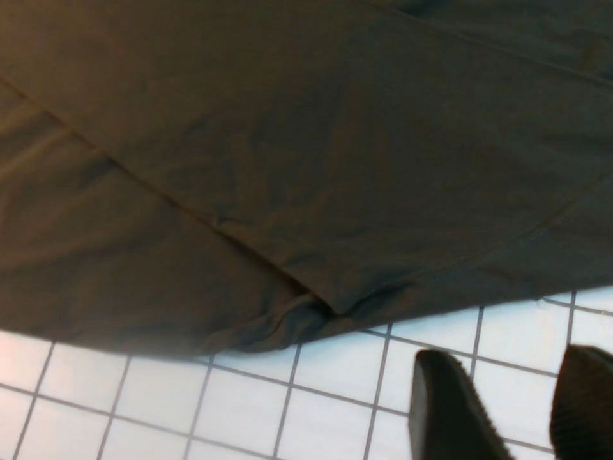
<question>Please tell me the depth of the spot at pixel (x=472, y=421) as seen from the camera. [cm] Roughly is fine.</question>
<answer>9 cm.</answer>
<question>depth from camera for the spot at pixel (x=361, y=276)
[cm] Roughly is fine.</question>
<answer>34 cm.</answer>
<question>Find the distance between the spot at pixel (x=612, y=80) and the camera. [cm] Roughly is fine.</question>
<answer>37 cm.</answer>
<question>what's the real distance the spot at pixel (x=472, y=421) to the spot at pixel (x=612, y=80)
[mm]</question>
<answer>353 mm.</answer>
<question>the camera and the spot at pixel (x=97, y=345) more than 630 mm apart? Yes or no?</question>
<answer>No.</answer>
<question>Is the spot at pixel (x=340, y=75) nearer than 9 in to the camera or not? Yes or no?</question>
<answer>No.</answer>
